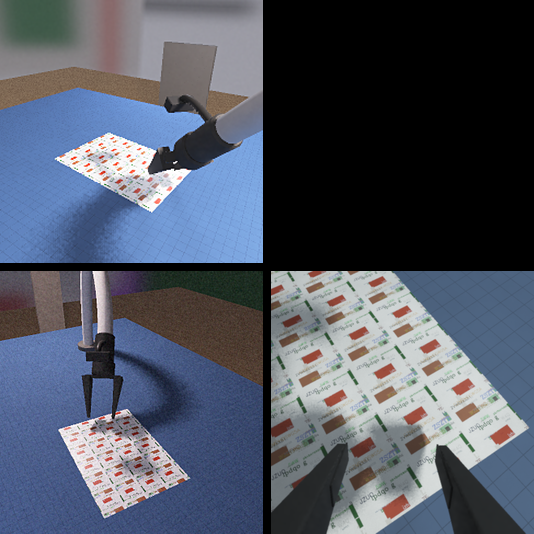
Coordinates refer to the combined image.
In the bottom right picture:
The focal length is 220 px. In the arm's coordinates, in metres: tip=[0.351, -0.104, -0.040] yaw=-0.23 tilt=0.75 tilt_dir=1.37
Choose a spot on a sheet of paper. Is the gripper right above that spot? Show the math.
Sheet of paper: at (351, 388)
Going straight down, the gripper lands at: (392, 457)
Error right in the picture: about -0.038 m
Error up in the picture: about 0.061 m
Picture right, in the arm's axes = (cos(yaw), sin(yaw)) = (cos(-0.23), sin(-0.23)) = (0.974, -0.228)
Picture up, in the arm's axes = (-sin(yaw), cos(yaw)) = (0.228, 0.974)
Move = error right * picture right + error up * picture up = -0.038 * (0.974, -0.228) + 0.061 * (0.228, 0.974) = (-0.023, 0.068) m
Goal = tip + move = (0.351, -0.104) + (-0.023, 0.068) = (0.328, -0.036) m
Length of the move = sqrt((-0.023)^2 + 0.068^2) = 0.072 m
Lined up (within 0.02 m)? 0.072 >= 0.02, so no
